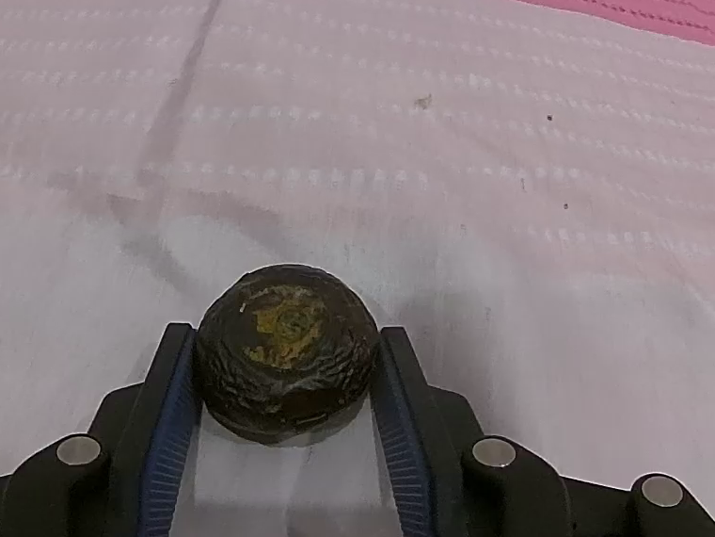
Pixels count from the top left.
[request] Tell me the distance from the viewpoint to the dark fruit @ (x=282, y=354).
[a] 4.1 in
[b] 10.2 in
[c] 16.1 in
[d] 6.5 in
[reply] a
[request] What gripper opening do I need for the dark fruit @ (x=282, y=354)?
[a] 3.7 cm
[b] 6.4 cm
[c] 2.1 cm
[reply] a
